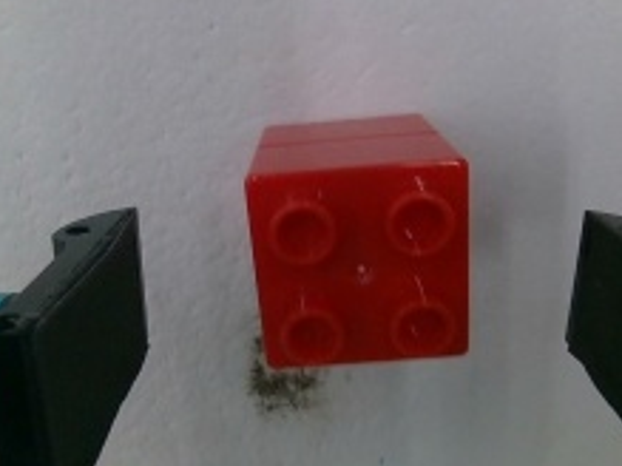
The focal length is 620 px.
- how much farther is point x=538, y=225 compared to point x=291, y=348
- 2.5 centimeters
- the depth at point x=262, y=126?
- 12.4 centimeters
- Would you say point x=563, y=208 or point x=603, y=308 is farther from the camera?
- point x=563, y=208
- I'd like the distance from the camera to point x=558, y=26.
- 11.8 centimeters
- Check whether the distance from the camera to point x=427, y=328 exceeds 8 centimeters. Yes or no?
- yes
